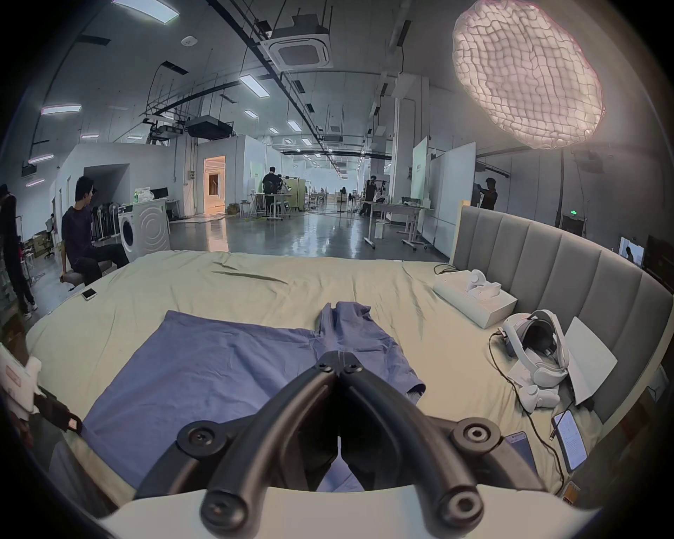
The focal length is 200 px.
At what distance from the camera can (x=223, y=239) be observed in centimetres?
342.4

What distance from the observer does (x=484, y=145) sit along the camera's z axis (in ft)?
16.392

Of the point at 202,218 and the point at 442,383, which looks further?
the point at 202,218

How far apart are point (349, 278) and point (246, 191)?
22.932ft

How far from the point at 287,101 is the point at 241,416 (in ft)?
25.373

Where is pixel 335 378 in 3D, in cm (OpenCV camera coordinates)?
(-0.1, 4.9, 8.3)

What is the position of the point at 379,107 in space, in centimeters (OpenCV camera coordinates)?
(146.5, -554.3, 528.4)

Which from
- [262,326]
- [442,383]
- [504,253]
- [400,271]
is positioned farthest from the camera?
[400,271]

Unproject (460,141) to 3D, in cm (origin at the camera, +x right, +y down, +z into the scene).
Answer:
(415.7, -431.9, 495.8)

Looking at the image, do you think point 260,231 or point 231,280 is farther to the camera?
point 260,231

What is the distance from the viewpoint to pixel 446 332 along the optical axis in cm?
49.8

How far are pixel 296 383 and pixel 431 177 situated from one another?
4.402 metres

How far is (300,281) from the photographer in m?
0.763

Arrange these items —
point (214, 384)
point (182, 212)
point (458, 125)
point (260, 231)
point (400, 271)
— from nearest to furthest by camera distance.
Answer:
point (214, 384)
point (400, 271)
point (260, 231)
point (458, 125)
point (182, 212)

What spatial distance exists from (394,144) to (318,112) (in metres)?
3.288

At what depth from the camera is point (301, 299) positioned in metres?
0.642

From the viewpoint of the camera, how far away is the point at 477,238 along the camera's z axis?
81.2cm

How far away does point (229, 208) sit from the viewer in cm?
624.0

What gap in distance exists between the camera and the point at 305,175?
259.11 inches

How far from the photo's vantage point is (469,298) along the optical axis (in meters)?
0.569

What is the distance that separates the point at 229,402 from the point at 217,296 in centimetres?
41.9

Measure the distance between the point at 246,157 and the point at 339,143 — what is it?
3.446m
